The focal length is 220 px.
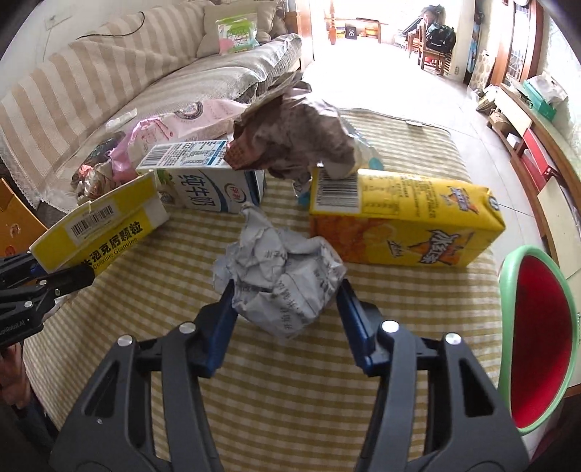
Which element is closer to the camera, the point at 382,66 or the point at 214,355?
the point at 214,355

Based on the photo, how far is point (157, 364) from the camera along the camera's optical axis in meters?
0.061

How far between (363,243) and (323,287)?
0.046m

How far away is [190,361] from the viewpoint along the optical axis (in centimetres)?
6.1

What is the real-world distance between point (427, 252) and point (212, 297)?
0.493 feet

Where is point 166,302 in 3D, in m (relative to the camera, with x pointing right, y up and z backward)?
(-0.094, -0.058, -0.146)

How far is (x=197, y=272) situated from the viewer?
159 millimetres

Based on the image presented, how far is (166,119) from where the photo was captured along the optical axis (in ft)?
0.657

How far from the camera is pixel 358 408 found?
0.318ft

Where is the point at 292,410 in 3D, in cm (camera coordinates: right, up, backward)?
(0.2, -10.9, -10.1)

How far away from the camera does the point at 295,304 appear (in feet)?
0.298

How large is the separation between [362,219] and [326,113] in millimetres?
56

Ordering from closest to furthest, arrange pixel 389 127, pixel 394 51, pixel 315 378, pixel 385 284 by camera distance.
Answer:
pixel 315 378 → pixel 385 284 → pixel 389 127 → pixel 394 51

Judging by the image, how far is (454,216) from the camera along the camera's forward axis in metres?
0.101

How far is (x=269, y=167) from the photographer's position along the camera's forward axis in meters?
0.131

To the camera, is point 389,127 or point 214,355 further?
point 389,127

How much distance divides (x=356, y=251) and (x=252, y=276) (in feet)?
0.230

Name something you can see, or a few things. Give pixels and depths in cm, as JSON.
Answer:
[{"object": "crumpled brown wrapper", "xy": [291, 138], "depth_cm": 10.8}, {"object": "white milk carton", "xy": [203, 182], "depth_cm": 15.9}, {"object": "table", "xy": [291, 392], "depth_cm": 10.8}, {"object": "yellow drink carton", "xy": [403, 218], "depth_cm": 10.5}]
